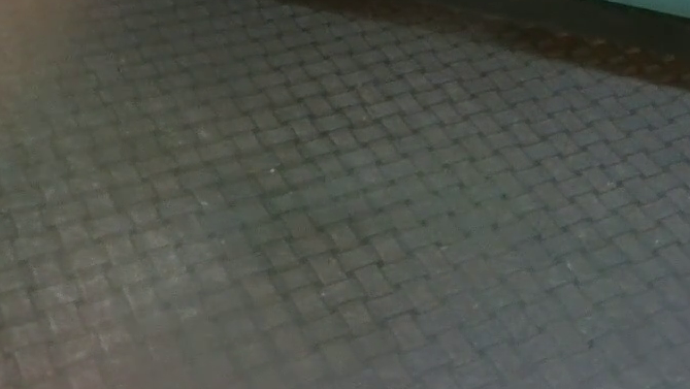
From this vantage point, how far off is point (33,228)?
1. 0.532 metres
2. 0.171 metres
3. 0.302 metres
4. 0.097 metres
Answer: 3
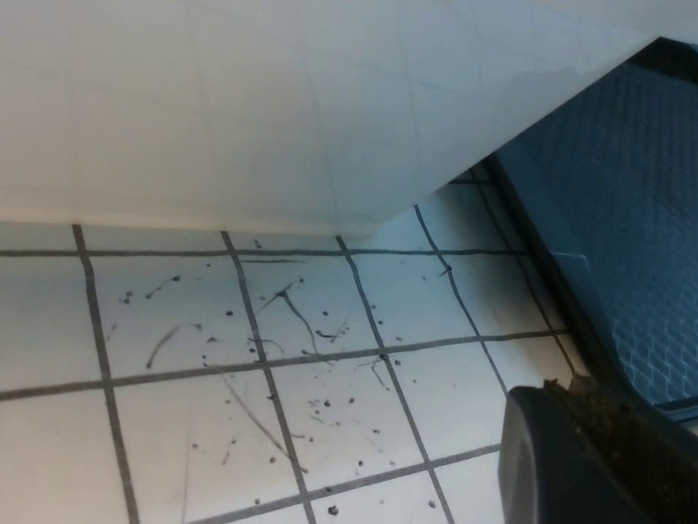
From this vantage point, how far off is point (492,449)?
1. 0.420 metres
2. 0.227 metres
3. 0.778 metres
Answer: 2
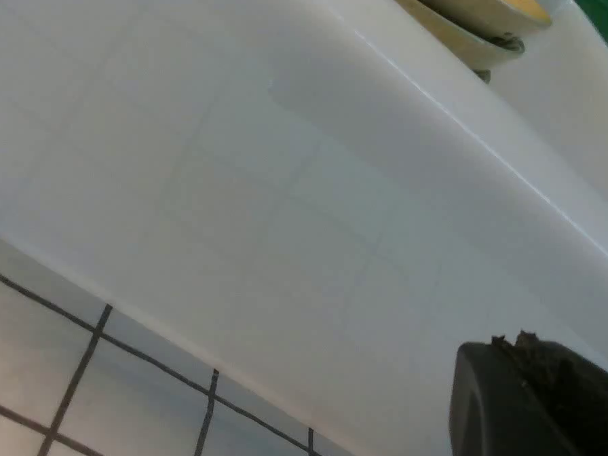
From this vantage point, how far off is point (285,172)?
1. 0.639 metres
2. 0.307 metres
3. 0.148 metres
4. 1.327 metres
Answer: 3
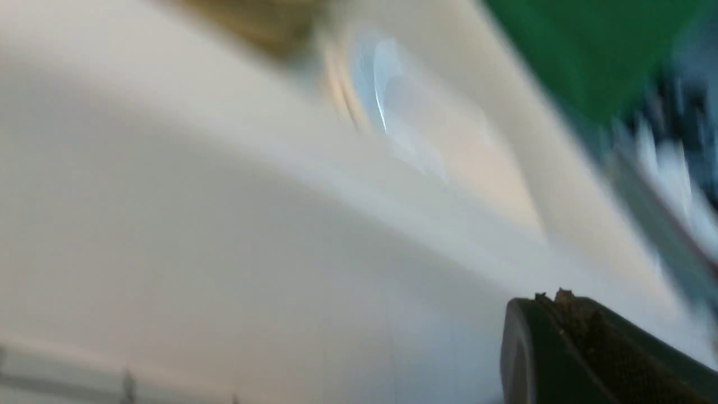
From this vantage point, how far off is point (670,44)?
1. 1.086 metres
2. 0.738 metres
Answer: 2
